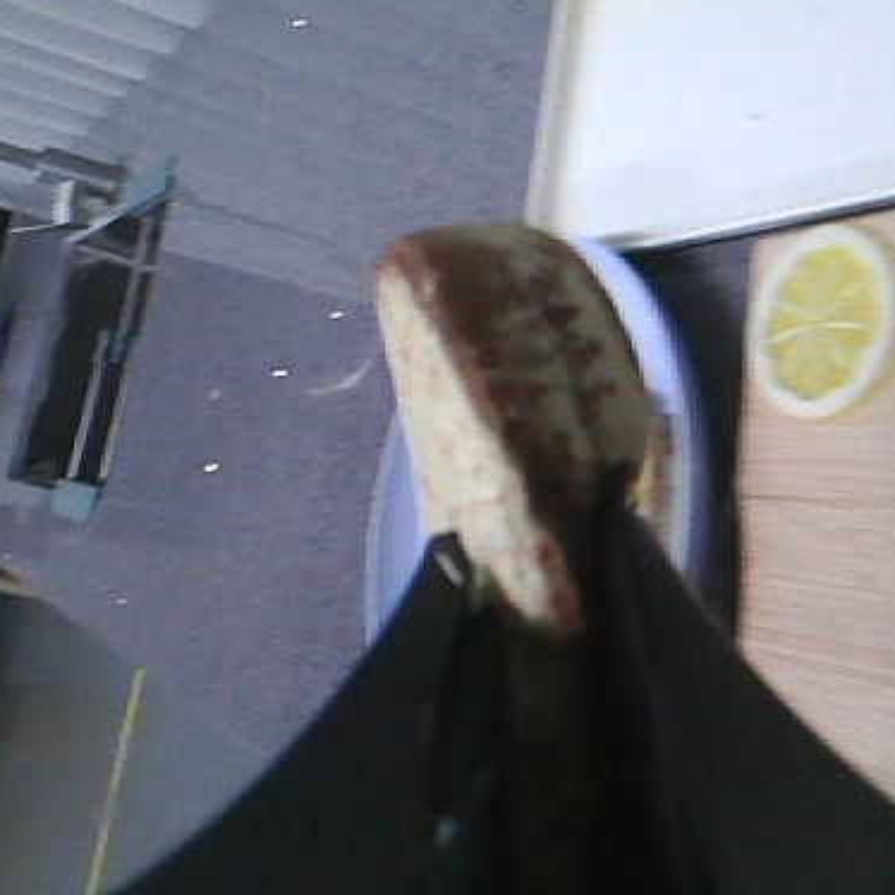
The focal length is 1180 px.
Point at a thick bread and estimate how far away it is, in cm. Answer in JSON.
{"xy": [520, 393], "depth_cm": 10.5}
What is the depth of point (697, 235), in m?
0.421
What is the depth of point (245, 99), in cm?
104.4
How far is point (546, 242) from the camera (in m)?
0.122
